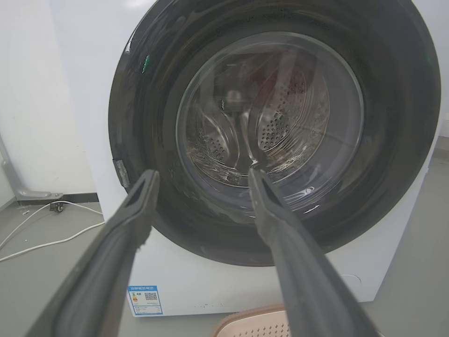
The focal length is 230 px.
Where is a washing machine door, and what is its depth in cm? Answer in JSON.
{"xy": [396, 116], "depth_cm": 33.6}
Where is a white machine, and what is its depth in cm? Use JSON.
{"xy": [83, 93], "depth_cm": 34.1}
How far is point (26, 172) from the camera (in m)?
1.047
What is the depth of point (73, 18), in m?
0.301
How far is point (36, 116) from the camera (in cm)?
93.9
